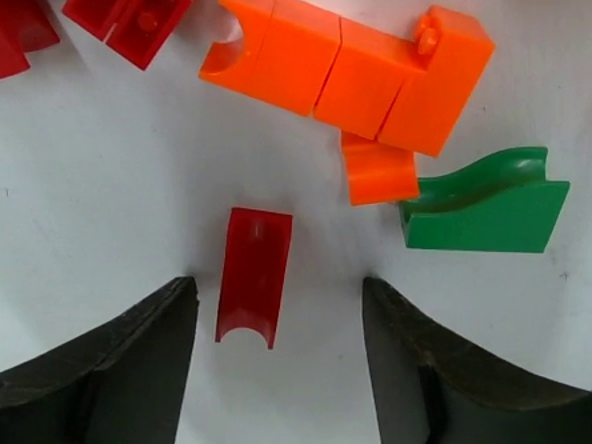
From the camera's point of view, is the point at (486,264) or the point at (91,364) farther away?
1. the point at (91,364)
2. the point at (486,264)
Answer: 2
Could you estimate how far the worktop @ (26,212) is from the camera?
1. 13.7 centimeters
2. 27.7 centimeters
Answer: 1
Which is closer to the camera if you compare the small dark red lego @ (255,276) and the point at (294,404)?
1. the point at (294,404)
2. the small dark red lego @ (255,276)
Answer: 2
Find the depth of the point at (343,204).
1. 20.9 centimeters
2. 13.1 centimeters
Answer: 2
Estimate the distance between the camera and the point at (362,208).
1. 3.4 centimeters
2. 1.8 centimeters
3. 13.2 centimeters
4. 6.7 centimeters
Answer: 3
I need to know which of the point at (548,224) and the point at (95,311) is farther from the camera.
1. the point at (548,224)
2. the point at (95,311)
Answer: 2
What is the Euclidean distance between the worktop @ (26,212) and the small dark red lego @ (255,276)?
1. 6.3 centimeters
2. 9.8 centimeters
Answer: 1
